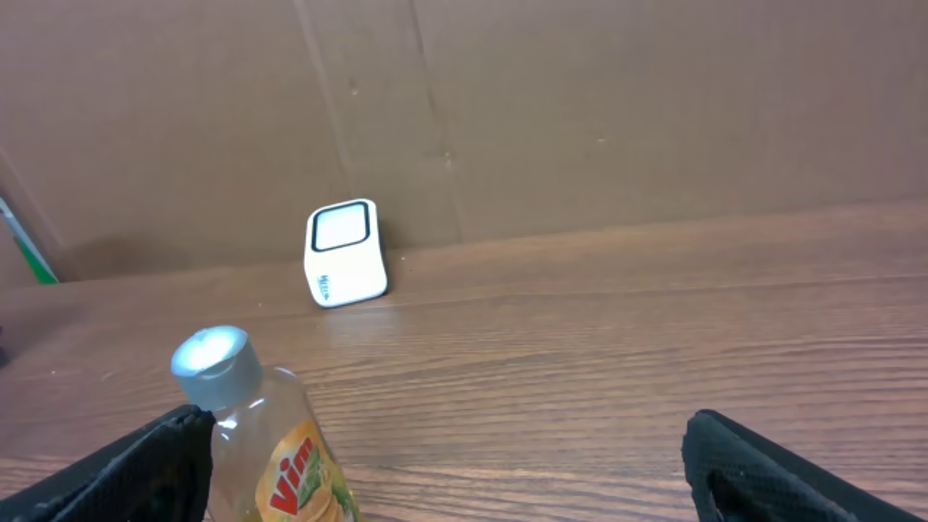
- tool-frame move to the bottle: left 3 inches / down 4 inches / forward 3 inches
